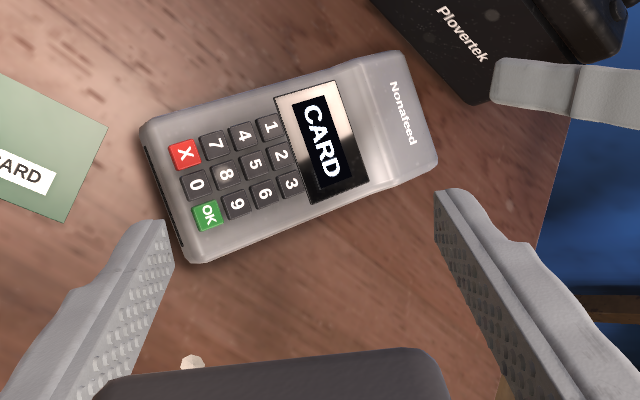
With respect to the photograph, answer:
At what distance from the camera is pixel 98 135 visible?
27.7 cm

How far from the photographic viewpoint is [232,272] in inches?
12.26

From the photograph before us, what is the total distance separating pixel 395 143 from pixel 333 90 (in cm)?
4.8

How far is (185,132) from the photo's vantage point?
281 millimetres

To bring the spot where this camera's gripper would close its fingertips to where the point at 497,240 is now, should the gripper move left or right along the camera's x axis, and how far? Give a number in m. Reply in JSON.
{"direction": "right", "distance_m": 0.048}

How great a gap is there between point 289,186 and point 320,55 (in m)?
0.116

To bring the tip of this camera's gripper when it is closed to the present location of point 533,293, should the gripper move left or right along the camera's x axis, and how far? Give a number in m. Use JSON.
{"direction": "right", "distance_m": 0.048}

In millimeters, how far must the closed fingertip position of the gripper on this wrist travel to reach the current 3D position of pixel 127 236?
51

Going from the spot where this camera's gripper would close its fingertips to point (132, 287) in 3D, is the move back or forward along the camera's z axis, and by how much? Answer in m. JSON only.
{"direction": "back", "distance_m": 0.036}

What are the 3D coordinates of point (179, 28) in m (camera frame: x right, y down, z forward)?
(-0.080, -0.098, 0.312)

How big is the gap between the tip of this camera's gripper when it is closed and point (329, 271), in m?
0.187

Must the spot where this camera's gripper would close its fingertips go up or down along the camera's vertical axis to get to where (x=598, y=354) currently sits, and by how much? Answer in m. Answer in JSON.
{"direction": "down", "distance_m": 0.017}

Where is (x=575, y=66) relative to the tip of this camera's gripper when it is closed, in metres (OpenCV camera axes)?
(0.095, -0.056, 0.023)

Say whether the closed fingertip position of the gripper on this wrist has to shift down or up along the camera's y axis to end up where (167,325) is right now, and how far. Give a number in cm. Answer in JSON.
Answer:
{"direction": "down", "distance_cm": 5.7}

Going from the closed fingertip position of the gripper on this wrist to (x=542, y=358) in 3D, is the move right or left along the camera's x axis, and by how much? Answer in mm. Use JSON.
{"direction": "right", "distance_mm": 43}

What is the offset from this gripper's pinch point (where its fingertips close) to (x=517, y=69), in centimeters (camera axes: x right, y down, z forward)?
(8.1, -5.9, 3.9)

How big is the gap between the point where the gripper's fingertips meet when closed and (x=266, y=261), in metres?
0.161

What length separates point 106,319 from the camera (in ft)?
0.383

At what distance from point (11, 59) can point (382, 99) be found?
19.5cm

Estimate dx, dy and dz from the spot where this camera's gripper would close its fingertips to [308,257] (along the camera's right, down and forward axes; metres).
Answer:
(-0.002, 0.027, 0.175)
